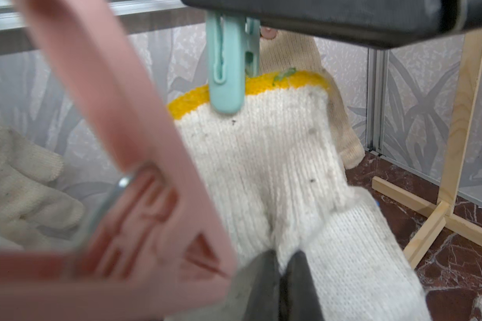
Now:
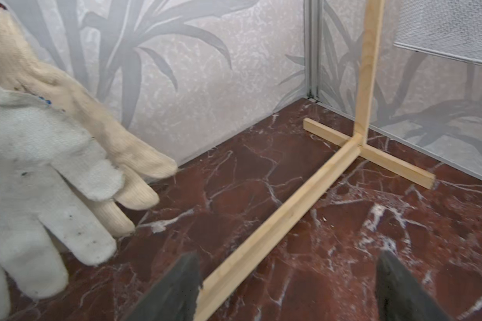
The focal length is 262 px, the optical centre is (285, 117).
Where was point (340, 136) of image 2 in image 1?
[418, 201]
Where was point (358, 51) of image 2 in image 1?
[430, 104]
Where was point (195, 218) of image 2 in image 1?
hidden
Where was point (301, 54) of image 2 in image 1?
[363, 105]
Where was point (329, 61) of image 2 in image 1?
[394, 113]
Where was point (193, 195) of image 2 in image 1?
hidden
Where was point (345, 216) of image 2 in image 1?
[443, 308]
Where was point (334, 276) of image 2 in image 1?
out of view
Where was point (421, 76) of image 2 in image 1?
out of view
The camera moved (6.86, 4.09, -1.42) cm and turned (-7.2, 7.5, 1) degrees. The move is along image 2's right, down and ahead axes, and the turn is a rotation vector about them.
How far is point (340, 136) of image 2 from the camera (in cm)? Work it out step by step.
Match in image 1: (418, 201)
Lens distortion: small, but non-square pixels can throw off triangulation
Depth ~ 53.7 cm
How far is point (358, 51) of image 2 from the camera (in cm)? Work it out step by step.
Match in image 1: (430, 104)
Lens distortion: small
Without the rotation = (430, 104) rotated by (7.2, -7.5, -1) degrees = (389, 70)
Shift in x = 389 - 358 = 31 px
Pixels from centre = 389 - 285 = 104 px
Depth = (focal length * move right - pixels from centre * move ahead) / shift = (262 * 6.86 - 104 * (-1.42)) / 31 = (1797.32 - (-147.68)) / 31 = 1945 / 31 = 62.7 cm
